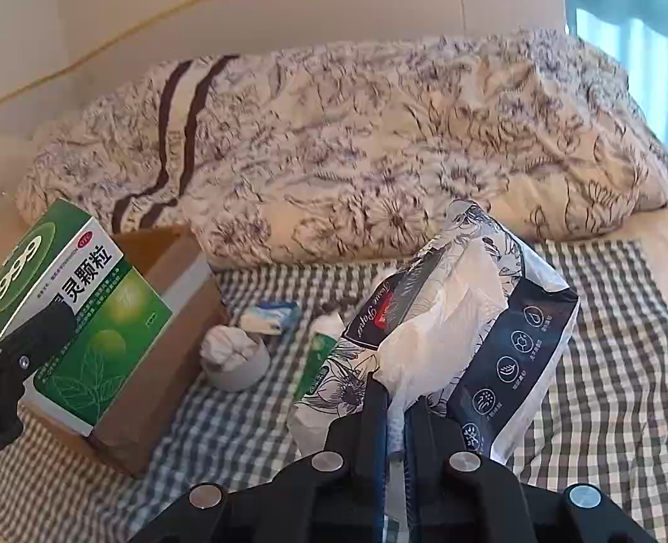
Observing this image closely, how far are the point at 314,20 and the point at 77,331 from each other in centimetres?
128.6

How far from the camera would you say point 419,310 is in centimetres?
13.4

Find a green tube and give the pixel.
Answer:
(320, 357)

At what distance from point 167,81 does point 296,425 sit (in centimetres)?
102.4

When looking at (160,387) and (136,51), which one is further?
(136,51)

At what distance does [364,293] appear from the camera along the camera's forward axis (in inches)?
20.65

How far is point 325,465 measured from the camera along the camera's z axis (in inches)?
3.10

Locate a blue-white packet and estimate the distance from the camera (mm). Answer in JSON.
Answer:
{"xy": [272, 317], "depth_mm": 468}

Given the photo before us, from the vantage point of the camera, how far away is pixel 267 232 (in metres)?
0.607

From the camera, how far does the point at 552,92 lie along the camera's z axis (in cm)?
53.0

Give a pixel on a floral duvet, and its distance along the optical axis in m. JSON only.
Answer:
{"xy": [393, 143], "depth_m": 0.657}

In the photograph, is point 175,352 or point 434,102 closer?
point 175,352

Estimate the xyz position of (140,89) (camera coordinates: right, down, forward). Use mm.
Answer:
(-559, -501, 916)

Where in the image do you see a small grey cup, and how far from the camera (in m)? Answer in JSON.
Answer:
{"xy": [237, 357], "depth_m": 0.449}

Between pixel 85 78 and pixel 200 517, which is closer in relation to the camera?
pixel 200 517

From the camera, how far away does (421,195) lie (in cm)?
54.6

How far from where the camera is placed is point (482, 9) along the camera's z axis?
95.9 centimetres

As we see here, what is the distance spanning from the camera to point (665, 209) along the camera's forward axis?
47.6 cm

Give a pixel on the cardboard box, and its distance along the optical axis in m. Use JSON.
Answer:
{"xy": [164, 365], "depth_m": 0.408}

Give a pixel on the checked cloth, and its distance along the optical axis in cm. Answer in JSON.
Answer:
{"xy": [614, 365], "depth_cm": 31.2}

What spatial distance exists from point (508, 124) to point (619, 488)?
0.517 meters

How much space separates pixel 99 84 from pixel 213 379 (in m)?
1.705

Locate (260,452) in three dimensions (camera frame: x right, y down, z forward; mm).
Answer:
(-78, 178, 357)
